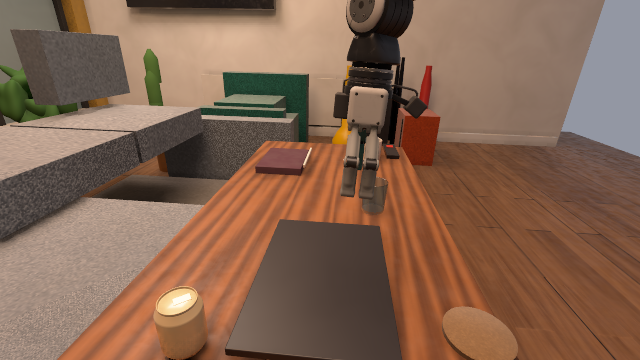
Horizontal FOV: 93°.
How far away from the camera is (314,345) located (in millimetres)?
454

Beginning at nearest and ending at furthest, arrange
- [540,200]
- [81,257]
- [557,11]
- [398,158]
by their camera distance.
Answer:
1. [81,257]
2. [398,158]
3. [540,200]
4. [557,11]

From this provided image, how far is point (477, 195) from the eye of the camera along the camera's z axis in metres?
2.065

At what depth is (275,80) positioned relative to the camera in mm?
2841

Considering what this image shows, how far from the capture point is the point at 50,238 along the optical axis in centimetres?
84.3

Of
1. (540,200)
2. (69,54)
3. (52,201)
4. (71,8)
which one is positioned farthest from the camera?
(71,8)

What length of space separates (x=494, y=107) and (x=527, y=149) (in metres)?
0.546

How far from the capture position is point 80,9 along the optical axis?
3.141 m

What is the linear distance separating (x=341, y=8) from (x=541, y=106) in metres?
2.300

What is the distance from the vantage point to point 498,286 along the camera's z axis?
1.252 metres

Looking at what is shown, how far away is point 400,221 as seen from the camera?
2.708ft

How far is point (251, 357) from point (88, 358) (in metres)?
0.237

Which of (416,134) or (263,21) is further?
(263,21)

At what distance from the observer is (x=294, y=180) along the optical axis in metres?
1.071

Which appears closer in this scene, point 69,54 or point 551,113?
point 69,54

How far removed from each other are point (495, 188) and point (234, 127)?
6.179 feet

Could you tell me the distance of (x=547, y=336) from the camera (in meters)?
1.033

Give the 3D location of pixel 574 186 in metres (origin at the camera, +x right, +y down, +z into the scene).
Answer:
(1.889, 0.048, 2.249)

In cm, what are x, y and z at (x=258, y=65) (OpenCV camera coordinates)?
(-66.2, -123.3, 326.3)

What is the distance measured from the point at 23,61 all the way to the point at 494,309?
233.6 centimetres

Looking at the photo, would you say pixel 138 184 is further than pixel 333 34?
No

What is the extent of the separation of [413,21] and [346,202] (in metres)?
2.743

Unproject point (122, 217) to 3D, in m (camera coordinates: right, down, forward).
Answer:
(-0.623, 0.118, 0.956)
